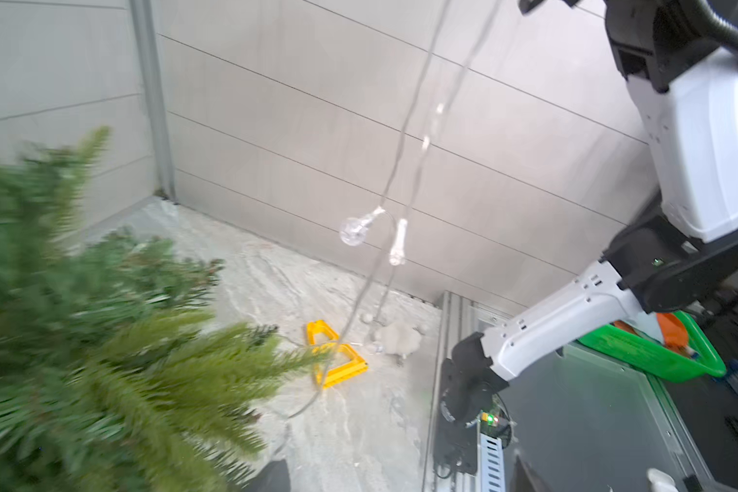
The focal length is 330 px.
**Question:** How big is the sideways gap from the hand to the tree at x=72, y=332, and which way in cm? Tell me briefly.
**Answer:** For the tree at x=72, y=332: 17.9 centimetres left.

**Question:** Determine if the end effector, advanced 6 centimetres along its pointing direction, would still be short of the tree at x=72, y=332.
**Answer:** Yes

